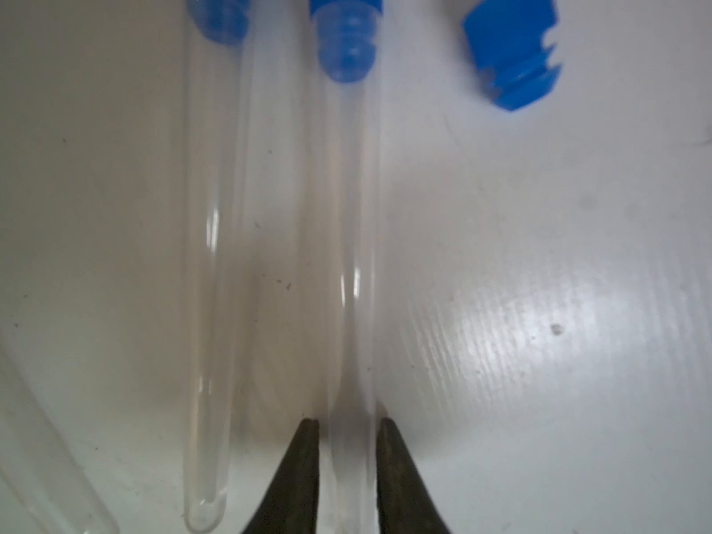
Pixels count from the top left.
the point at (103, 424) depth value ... 105 millimetres
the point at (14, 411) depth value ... 107 millimetres
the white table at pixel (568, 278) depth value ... 78 millimetres
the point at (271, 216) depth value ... 82 millimetres
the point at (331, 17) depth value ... 66 millimetres
